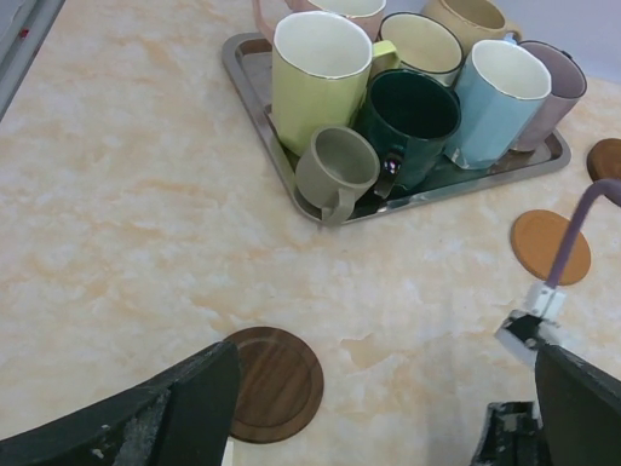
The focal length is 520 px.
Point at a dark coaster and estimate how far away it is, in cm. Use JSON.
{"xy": [280, 384], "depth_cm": 39.2}
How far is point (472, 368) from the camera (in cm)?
45.0
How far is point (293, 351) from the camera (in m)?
0.407
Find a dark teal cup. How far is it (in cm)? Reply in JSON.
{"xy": [408, 115], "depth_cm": 50.4}
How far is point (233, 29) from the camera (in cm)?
57.6
